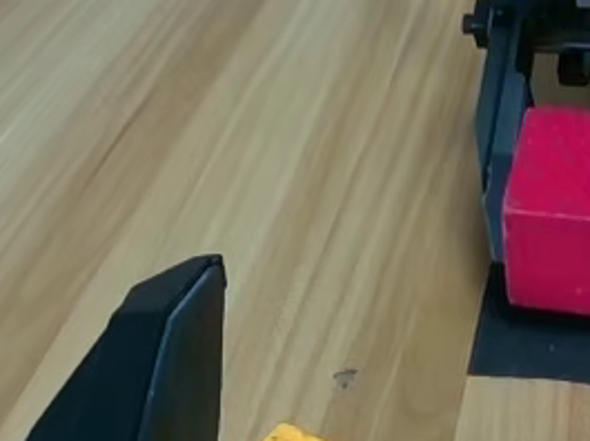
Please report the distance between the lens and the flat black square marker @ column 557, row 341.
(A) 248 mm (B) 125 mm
(A)
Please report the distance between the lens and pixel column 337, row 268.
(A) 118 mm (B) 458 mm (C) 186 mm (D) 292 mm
(D)
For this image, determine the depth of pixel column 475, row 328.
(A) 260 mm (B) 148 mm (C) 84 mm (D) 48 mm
(A)
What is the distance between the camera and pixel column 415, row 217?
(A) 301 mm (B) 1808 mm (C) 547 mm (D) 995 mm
(A)
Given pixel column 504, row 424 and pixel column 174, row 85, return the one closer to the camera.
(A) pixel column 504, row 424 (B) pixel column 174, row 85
(A)
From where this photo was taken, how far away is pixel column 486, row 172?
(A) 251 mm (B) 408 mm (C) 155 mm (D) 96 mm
(A)
